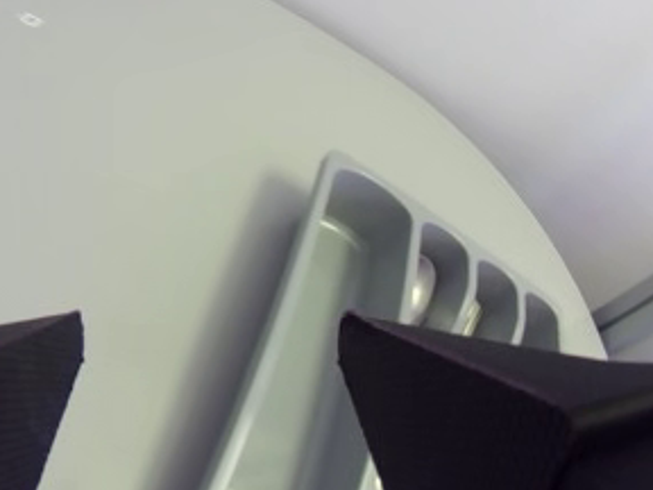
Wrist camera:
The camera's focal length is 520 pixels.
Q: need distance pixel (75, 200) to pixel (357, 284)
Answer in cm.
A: About 22.0 cm.
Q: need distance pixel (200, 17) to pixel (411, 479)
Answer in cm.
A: About 51.2 cm.
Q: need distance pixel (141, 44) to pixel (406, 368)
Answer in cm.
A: About 42.6 cm.
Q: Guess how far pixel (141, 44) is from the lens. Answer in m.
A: It's 0.417 m away.
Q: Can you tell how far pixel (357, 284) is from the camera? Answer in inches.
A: Estimated at 16.0 in.
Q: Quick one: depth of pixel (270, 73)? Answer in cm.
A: Approximately 50.0 cm.
